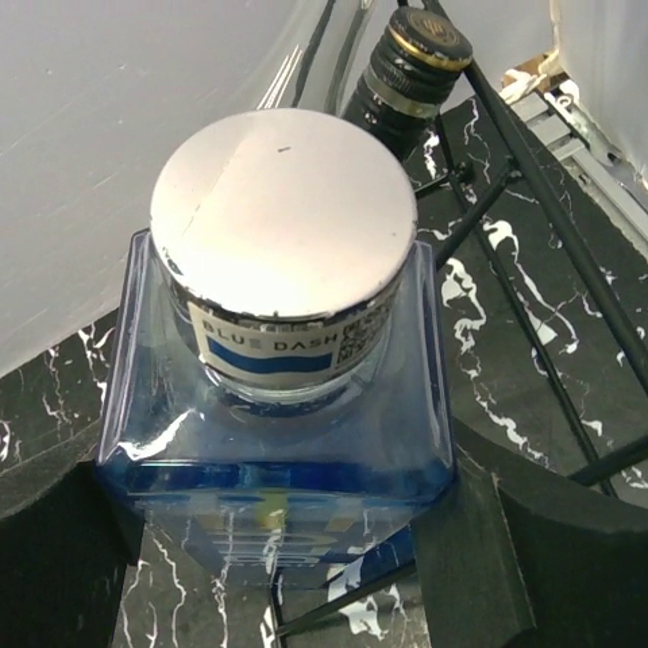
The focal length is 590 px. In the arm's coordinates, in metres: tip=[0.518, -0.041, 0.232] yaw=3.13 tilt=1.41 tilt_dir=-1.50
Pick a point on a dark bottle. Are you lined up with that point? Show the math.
Dark bottle: pixel (420, 57)
Going straight down, the gripper lands at: (257, 399)
Gap right in the picture: about 0.055 m
Gap up in the picture: about 0.099 m
Picture right, in the arm's axes = (cos(yaw), sin(yaw)) = (cos(3.13), sin(3.13)) = (-1.000, 0.012)
Picture up, in the arm's axes = (-sin(yaw), cos(yaw)) = (-0.012, -1.000)
Move = gap right * picture right + gap up * picture up = 0.055 * (-1.000, 0.012) + 0.099 * (-0.012, -1.000) = (-0.056, -0.098) m
Goal = tip + move = (0.518, -0.041) + (-0.056, -0.098) = (0.462, -0.139) m
Length of the move = sqrt((-0.056)^2 + (-0.098)^2) = 0.113 m
Lined up (within 0.02 m)? 0.113 >= 0.02, so no
